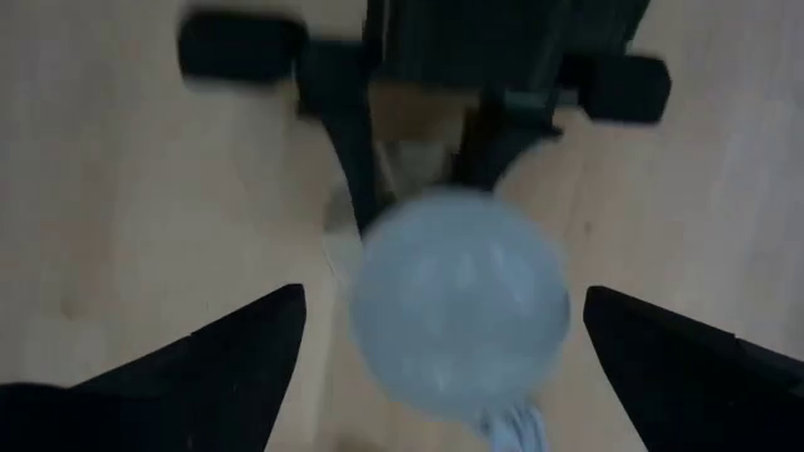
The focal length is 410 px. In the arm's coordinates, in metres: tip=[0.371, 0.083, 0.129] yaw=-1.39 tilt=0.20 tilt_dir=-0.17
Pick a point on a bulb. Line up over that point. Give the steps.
Bulb: at (459, 313)
Going straight down, the gripper lands at: (443, 296)
Offset right in the image ≈ 0.004 m
Offset up in the image ≈ -0.005 m
Image right, in the arm's axes = (cos(yaw), sin(yaw)) = (cos(-1.39), sin(-1.39)) = (0.180, -0.984)
Image up, in the arm's axes = (-sin(yaw), cos(yaw)) = (0.984, 0.180)
Move = offset right × image right + offset up × image up = 0.004 × (0.180, -0.984) + (-0.005) × (0.984, 0.180) = (-0.004, -0.005) m
Goal = tip + move = (0.371, 0.083) + (-0.004, -0.005) = (0.367, 0.078) m
Distance to move = √((-0.004)² + (-0.005)²) = 0.006 m
Lined up before the move (within 0.02 m)? 0.006 < 0.02, so yes
